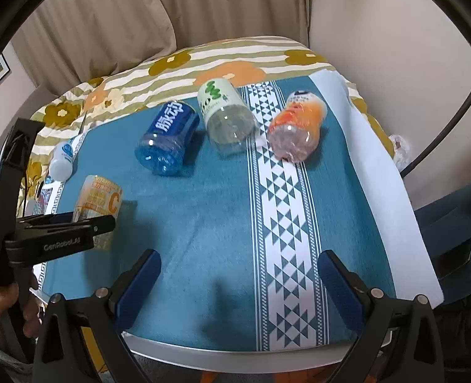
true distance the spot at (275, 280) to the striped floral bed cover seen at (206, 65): 921 millimetres
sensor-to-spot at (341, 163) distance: 215 millimetres
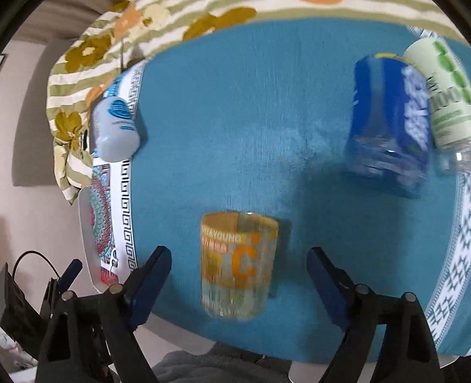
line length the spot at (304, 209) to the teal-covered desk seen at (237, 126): 92 millimetres
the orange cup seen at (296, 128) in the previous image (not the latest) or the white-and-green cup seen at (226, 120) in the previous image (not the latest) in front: the orange cup
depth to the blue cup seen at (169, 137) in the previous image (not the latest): 202 millimetres
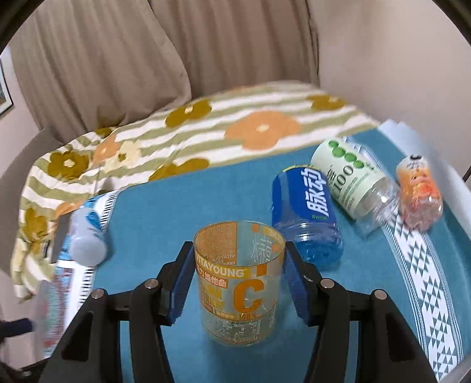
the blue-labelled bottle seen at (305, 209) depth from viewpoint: 142 millimetres
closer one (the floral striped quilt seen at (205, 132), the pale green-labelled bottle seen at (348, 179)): the pale green-labelled bottle
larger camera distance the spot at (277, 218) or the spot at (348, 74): the spot at (348, 74)
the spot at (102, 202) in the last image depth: 317 millimetres
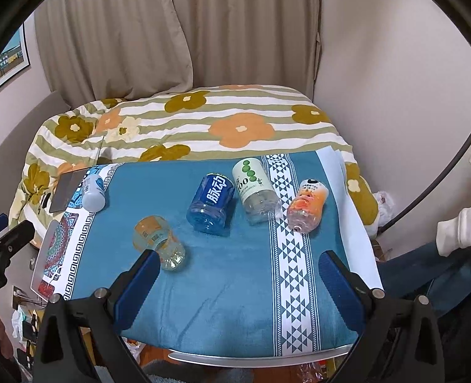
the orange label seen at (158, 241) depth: 241 millimetres
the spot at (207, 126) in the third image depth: 795 millimetres
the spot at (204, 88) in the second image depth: 181 millimetres
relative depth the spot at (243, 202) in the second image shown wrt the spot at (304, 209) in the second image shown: 22 millimetres
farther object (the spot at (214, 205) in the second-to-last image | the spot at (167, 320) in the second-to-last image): the spot at (214, 205) in the second-to-last image
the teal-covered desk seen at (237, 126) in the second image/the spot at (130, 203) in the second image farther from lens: the spot at (130, 203) in the second image
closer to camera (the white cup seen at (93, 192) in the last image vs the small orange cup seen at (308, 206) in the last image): the small orange cup
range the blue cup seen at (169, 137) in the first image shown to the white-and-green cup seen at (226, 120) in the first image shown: 68 millimetres
